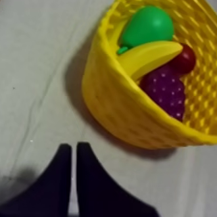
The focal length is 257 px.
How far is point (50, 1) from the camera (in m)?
0.34
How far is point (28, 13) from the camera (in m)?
0.32
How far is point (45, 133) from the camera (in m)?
0.27
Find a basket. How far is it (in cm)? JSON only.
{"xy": [119, 98], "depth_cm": 22.1}
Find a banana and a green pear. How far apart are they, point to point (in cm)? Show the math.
Banana: at (150, 58), depth ≈ 29.0 cm
Green pear: at (149, 25), depth ≈ 31.5 cm
Gap across the image ≈ 4.9 cm
Depth gap = 31.5 - 29.0 = 2.5 cm
Total distance = sqrt(gap across the image^2 + depth gap^2) = sqrt(4.9^2 + 2.5^2) = 5.5 cm
